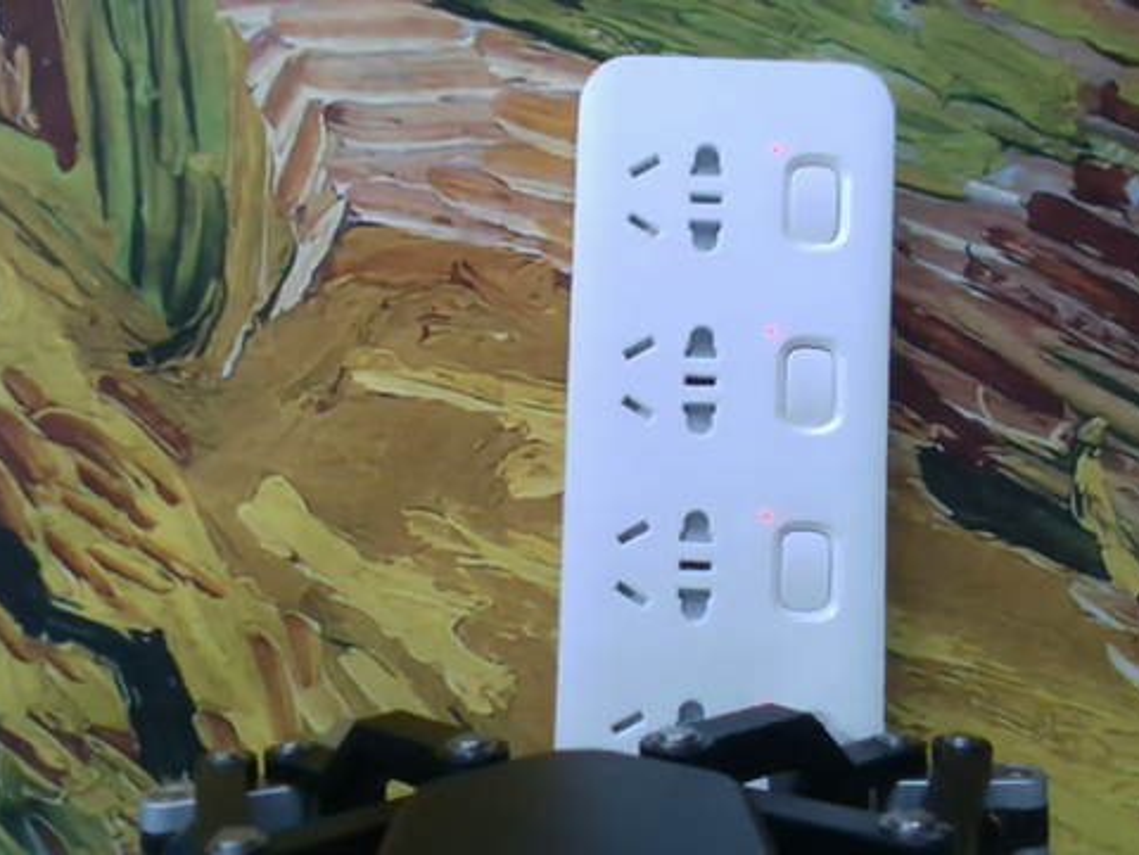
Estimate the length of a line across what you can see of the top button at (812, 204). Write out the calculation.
Physical size ≈ 1.8 cm
Opposite edges: (812, 165), (812, 241)
Size in pixels = 241 - 165 = 76 px
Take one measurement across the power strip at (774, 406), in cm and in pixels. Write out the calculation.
Physical size ≈ 7.3 cm
Opposite edges: (569, 403), (887, 408)
Size in pixels = √((887 - 569)² + (408 - 403)²) = 318 px
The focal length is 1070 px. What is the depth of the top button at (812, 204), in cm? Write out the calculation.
Distance from the camera = focal length × physical size / size in pixels = 1070 × 1.8 / 76 = 25.3 cm
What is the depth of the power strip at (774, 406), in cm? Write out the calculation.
Distance from the camera = focal length × physical size / size in pixels = 1070 × 7.3 / 318 = 24.6 cm
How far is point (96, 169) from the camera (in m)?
0.270
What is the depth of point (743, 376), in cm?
24.5
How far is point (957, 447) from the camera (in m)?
0.273
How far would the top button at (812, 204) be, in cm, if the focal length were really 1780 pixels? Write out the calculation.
Distance from the camera = focal length × physical size / size in pixels = 1780 × 1.8 / 76 = 42.2 cm
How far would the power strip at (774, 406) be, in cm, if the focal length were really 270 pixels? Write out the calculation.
Distance from the camera = focal length × physical size / size in pixels = 270 × 7.3 / 318 = 6.2 cm
